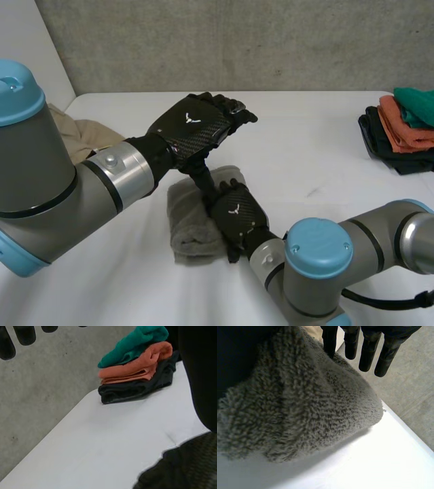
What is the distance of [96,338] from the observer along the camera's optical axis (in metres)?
1.147

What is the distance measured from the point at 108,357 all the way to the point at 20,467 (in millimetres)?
449

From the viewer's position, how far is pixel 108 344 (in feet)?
4.034

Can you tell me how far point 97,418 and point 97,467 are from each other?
24.8cm

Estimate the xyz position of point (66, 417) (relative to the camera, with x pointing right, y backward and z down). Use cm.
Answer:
(-17.2, -85.8, 4.2)

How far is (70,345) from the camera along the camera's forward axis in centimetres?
98.3

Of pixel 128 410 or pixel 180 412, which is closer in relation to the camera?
pixel 180 412

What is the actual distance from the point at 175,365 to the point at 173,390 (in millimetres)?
176

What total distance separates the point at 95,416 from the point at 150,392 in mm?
190

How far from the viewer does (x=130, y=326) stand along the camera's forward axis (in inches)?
58.06

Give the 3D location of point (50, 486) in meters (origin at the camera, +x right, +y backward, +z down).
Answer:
(-0.131, -0.474, 0.178)

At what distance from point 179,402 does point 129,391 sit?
166mm

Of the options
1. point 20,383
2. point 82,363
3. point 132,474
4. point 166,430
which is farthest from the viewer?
point 82,363

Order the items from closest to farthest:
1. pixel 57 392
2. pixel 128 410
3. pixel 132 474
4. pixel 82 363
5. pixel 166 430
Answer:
1. pixel 132 474
2. pixel 166 430
3. pixel 128 410
4. pixel 57 392
5. pixel 82 363

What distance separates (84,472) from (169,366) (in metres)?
0.418

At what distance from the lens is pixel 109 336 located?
4.117 feet

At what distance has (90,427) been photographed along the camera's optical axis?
2.127 ft

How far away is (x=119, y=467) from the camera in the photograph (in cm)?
41.9

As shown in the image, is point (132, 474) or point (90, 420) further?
point (90, 420)

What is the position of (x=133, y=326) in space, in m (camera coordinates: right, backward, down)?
(0.176, -1.512, -0.572)

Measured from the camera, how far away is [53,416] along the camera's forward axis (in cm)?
84.0

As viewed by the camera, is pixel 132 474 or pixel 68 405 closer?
pixel 132 474

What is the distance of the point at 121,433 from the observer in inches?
20.77
